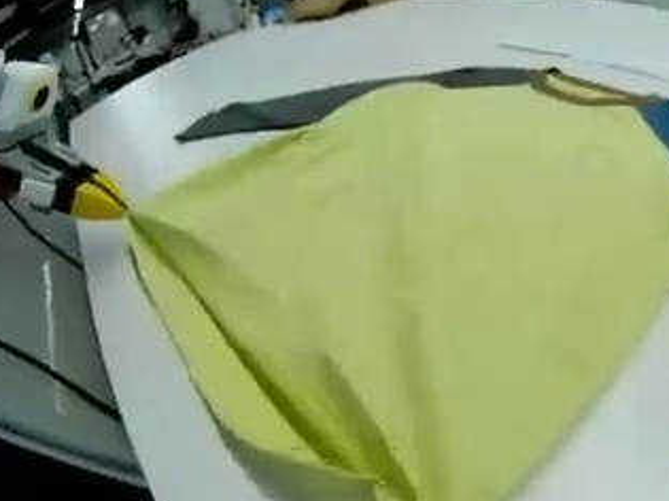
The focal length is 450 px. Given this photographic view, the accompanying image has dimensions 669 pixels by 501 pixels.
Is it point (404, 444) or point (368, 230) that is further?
point (368, 230)

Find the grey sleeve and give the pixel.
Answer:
[330, 100]

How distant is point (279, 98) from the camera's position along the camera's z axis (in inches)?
22.28

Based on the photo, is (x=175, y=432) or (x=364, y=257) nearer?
(x=175, y=432)

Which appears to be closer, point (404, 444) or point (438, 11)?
point (404, 444)

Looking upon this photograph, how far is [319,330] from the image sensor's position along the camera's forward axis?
20.3 cm

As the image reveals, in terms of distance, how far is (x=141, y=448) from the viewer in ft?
0.63

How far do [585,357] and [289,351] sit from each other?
0.409ft

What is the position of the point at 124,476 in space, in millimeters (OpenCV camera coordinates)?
(-110, 106, 187)

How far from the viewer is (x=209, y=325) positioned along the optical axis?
9.30 inches

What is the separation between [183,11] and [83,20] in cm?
133.8

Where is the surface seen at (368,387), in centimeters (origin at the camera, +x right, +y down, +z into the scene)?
(1.2, 5.3, 16.7)

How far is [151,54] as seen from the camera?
4204 millimetres

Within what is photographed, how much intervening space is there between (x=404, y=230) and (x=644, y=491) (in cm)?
17.2

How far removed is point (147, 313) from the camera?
27.8 centimetres

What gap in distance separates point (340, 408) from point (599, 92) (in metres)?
0.37

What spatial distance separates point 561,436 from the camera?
0.13 metres

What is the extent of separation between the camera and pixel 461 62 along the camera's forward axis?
513mm
